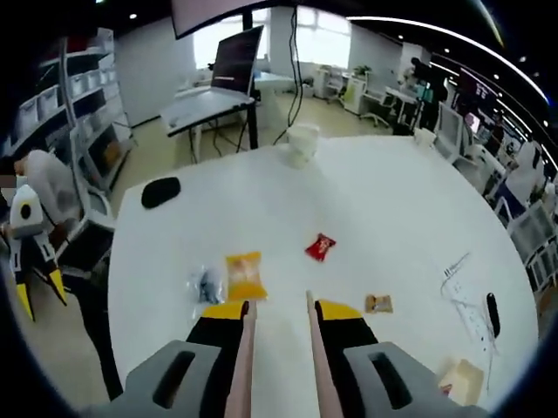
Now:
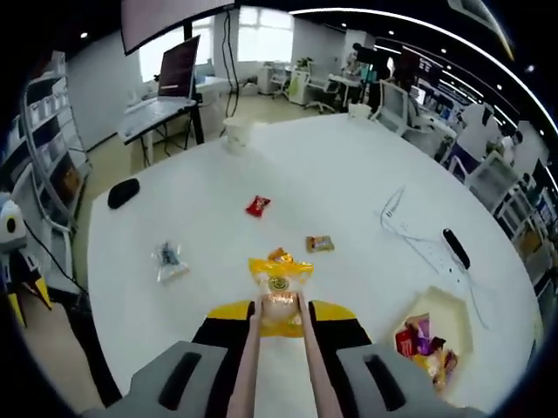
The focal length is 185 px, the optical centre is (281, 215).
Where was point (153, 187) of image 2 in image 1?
[197, 192]
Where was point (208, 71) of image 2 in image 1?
[264, 67]
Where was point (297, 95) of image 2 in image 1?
[353, 104]
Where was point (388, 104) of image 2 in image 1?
[444, 128]
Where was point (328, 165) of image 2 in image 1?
[396, 201]
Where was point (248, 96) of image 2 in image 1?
[302, 97]
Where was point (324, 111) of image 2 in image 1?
[379, 125]
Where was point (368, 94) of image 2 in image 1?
[421, 112]
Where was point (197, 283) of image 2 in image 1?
hidden
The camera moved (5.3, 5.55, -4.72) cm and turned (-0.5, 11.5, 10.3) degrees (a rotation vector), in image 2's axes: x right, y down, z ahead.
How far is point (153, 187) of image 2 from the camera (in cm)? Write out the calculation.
Same point in image 1: (197, 192)
Lens distortion: too large to triangulate
Depth: about 35.9 cm
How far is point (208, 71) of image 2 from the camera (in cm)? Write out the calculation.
Same point in image 1: (264, 67)
Lens distortion: too large to triangulate
Depth: about 311.6 cm
